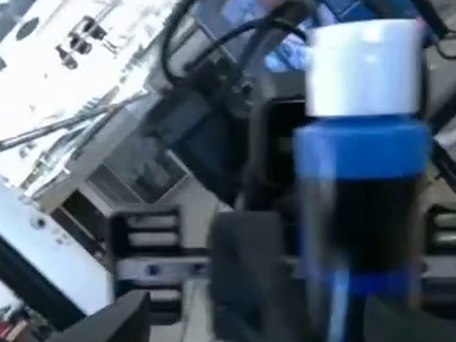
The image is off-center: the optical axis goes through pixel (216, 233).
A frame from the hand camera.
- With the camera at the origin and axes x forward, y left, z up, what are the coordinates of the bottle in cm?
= (11.0, -3.6, 2.1)
